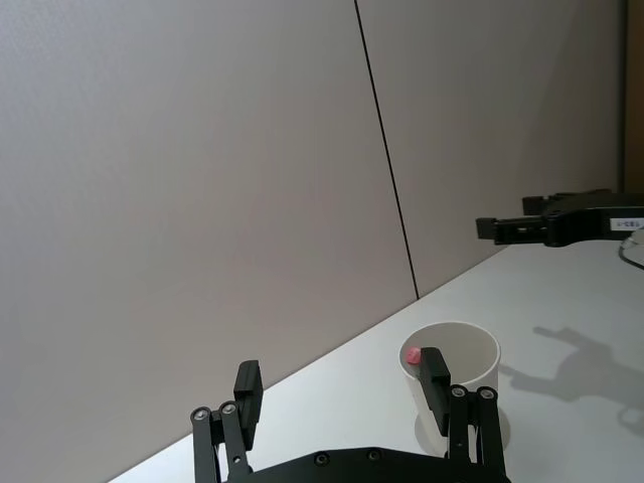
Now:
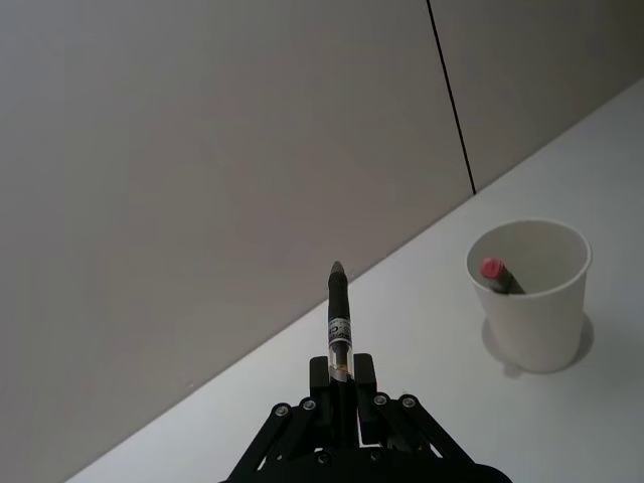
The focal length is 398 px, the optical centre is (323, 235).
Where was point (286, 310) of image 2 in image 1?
hidden
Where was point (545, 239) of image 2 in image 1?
[466, 338]
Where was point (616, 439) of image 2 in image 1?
out of view
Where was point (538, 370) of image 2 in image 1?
hidden
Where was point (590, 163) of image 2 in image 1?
[512, 280]
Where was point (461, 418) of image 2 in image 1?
out of view
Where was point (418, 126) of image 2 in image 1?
[369, 237]
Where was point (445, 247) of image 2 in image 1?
[388, 345]
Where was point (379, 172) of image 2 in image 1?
[334, 274]
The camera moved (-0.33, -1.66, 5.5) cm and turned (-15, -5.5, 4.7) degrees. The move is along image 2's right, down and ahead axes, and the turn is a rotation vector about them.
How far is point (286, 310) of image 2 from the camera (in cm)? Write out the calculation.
In image 1: hidden, so can't triangulate
Depth by eye ≈ 51.9 cm
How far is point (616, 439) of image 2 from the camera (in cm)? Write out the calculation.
In image 1: out of view, so can't triangulate
Depth by eye ≈ 27.2 cm
